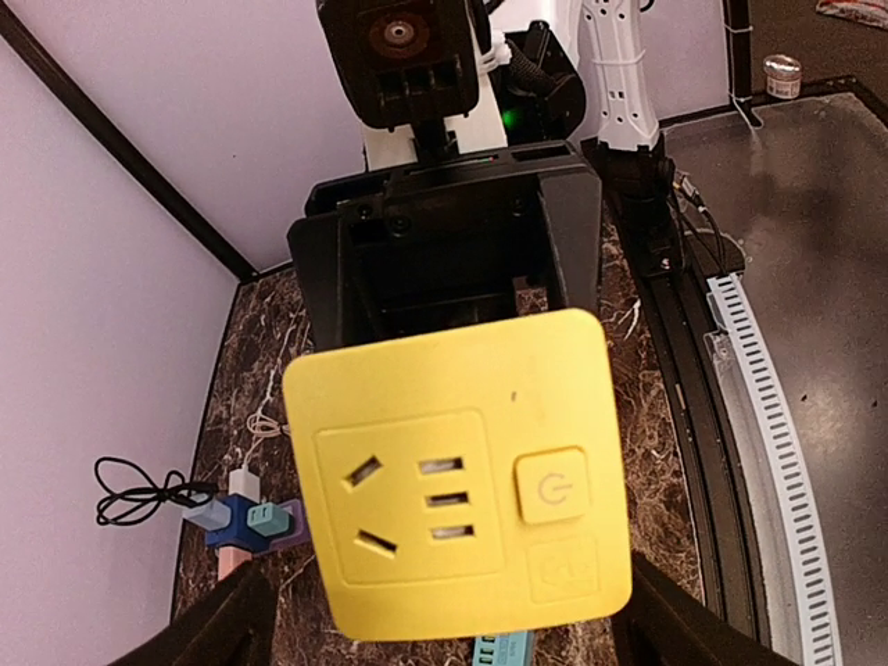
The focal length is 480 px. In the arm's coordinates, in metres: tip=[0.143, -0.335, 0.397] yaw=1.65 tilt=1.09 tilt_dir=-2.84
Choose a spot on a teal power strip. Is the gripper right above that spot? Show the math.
Teal power strip: at (507, 648)
Going straight down, the gripper lands at: (444, 587)
Gap right in the image ≈ -0.084 m, ignoring height (the point only appears right of the landing spot because of the viewpoint)
Gap up in the image ≈ -0.027 m
Image right, in the arm's axes = (cos(yaw), sin(yaw)) = (cos(1.65), sin(1.65)) = (-0.079, 0.997)
Image up, in the arm's axes = (-sin(yaw), cos(yaw)) = (-0.997, -0.079)
Move = gap right × image right + gap up × image up = -0.084 × (-0.079, 0.997) + (-0.027) × (-0.997, -0.079) = (0.034, -0.082) m
Target = tip + move = (0.143, -0.335) + (0.034, -0.082) = (0.177, -0.417) m
Distance to move = √(0.034² + (-0.082)²) = 0.089 m
Lined up (within 0.02 m)? 0.089 ≥ 0.02, so no
